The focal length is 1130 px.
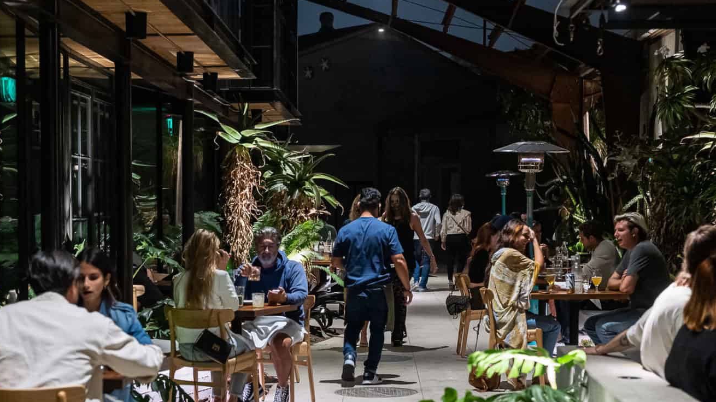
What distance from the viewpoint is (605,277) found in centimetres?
946

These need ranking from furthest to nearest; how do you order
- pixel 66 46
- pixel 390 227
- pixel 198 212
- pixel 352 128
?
pixel 352 128 > pixel 198 212 > pixel 390 227 > pixel 66 46

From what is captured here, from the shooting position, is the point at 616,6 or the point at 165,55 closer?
the point at 616,6

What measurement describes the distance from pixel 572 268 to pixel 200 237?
3584mm

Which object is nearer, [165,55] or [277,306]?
[277,306]

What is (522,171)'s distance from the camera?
51.4 ft

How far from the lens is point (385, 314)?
9663 millimetres

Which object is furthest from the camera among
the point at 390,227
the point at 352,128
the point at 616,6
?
the point at 352,128

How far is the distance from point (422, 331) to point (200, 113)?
3.82 m

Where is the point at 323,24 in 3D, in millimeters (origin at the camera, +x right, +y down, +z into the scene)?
(-865, -4320, 27763)

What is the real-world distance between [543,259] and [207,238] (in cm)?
620

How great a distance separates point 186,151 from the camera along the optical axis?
12740 millimetres

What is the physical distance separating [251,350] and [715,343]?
4.24 meters

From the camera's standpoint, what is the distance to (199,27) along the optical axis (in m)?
9.28

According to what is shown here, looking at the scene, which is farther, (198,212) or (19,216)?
(198,212)

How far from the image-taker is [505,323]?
33.2ft

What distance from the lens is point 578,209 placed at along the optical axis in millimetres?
13856

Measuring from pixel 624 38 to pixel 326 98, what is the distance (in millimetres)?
11667

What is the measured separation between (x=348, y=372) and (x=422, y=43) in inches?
716

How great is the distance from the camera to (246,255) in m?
14.0

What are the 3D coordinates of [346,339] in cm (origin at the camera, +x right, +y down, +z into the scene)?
(-10, 122, 987)

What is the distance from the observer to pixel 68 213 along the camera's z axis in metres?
8.91

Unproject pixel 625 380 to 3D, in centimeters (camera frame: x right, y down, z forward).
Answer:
(104, 71, 451)
